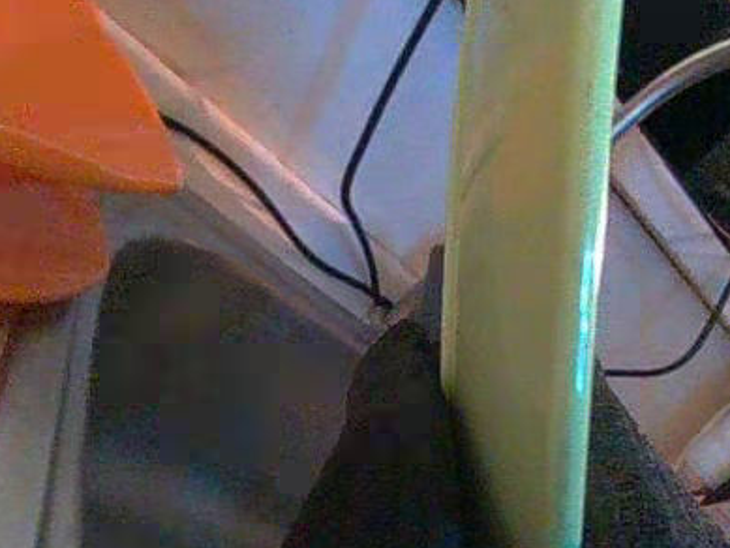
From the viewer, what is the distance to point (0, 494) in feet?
0.606

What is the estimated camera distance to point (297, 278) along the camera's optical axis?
50.5cm

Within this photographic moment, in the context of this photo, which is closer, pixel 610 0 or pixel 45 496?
pixel 610 0

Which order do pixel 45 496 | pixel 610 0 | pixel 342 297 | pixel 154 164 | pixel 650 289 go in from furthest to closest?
pixel 650 289 → pixel 342 297 → pixel 154 164 → pixel 45 496 → pixel 610 0

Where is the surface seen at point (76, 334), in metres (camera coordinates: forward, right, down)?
(0.262, -0.098, 0.021)

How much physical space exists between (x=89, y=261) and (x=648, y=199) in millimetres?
450

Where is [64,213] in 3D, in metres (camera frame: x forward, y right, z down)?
(0.290, -0.112, -0.022)

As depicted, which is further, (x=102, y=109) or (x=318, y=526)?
(x=102, y=109)

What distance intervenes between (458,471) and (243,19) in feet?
1.462

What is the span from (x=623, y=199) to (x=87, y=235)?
447 millimetres

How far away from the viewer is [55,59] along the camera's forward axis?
0.303m

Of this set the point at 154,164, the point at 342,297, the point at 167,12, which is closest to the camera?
the point at 154,164

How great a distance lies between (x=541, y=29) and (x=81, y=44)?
0.288 meters

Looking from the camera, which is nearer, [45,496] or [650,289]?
[45,496]

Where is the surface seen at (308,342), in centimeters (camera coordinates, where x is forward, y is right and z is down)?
(46.2, -3.5, 4.2)

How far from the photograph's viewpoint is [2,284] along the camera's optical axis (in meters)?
0.232

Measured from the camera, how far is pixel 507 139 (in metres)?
0.066

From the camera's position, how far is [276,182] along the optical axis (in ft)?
1.732

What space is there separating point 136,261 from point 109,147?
0.088 meters

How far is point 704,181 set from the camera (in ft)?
2.098

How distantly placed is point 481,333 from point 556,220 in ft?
0.050

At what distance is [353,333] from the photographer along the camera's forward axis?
0.522 metres

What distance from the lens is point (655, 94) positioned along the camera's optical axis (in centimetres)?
49.9
